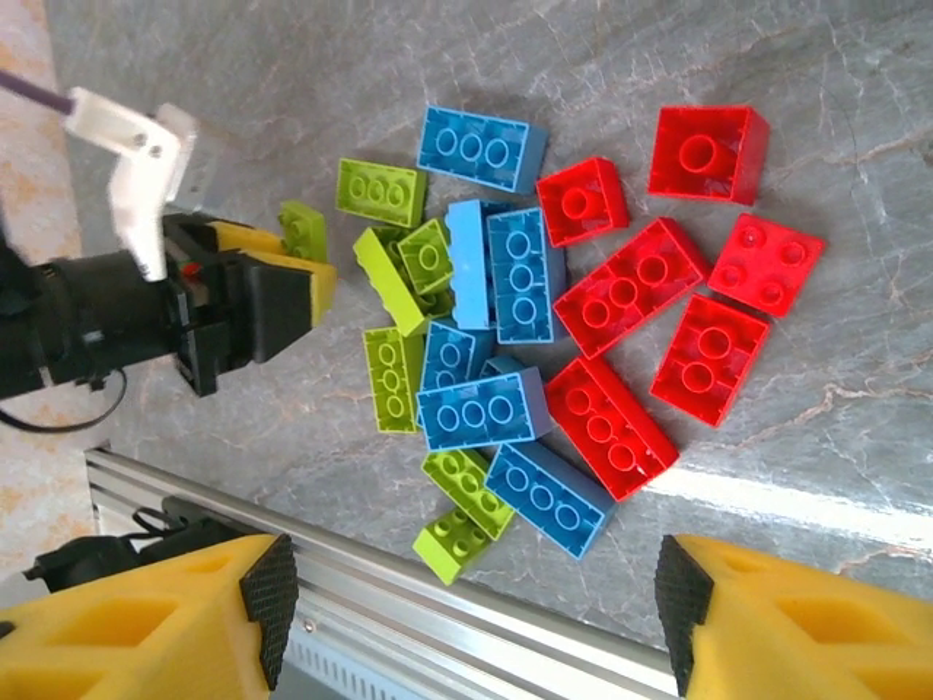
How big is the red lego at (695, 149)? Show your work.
Actual size ~ 4.3 cm
Endpoints: (655, 145), (764, 157)
Size in the image = sqrt((764 - 655)**2 + (157 - 145)**2) = 110 px
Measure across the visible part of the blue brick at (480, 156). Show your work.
Actual size ~ 3.2 cm
Endpoints: (476, 181), (488, 117)
Size in the image = sqrt((488 - 476)**2 + (181 - 117)**2) = 65 px
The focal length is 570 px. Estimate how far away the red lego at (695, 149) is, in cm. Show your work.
Depth = focal length * actual size / size in the image = 570 * 4.3 / 110 = 22.3 cm
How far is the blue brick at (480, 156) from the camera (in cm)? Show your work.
Depth = focal length * actual size / size in the image = 570 * 3.2 / 65 = 28.1 cm
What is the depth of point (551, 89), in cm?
27.8
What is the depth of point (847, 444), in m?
0.226
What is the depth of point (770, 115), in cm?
22.5
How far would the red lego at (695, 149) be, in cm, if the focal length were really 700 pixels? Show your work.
Depth = focal length * actual size / size in the image = 700 * 4.3 / 110 = 27.4 cm
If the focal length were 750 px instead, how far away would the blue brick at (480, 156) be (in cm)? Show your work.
Depth = focal length * actual size / size in the image = 750 * 3.2 / 65 = 36.9 cm
